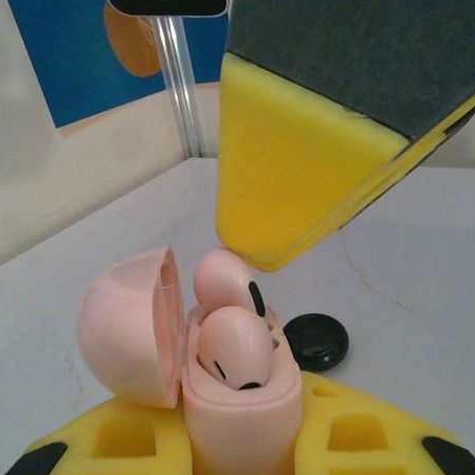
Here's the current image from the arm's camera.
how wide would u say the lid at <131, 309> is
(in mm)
20 millimeters
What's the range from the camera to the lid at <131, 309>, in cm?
6.6 centimeters
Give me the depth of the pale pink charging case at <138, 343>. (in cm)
6.4 centimeters
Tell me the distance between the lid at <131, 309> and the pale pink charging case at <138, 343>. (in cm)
0.6 centimeters
